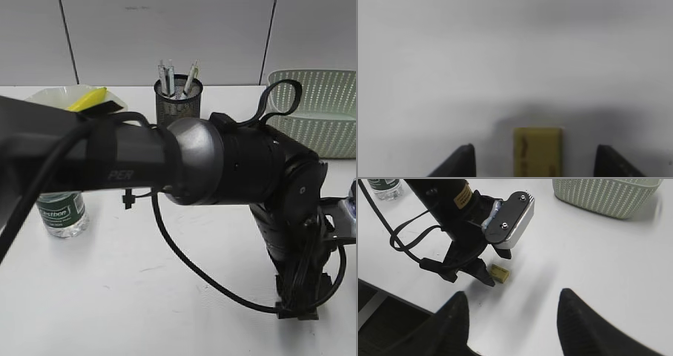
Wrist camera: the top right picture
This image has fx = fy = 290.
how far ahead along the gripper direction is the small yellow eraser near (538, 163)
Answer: 8 millimetres
